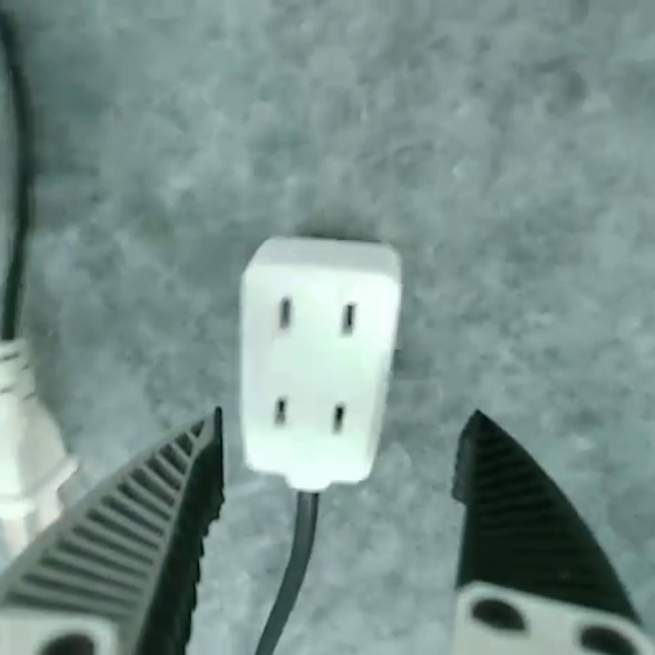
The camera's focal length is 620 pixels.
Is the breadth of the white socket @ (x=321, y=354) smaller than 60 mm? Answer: Yes.
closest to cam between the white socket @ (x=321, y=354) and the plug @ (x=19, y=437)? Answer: Going with the white socket.
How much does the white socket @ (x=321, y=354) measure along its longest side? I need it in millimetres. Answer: 55 mm or so.
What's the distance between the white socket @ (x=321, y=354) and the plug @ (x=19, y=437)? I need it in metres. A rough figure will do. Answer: I'd say 0.08 m.
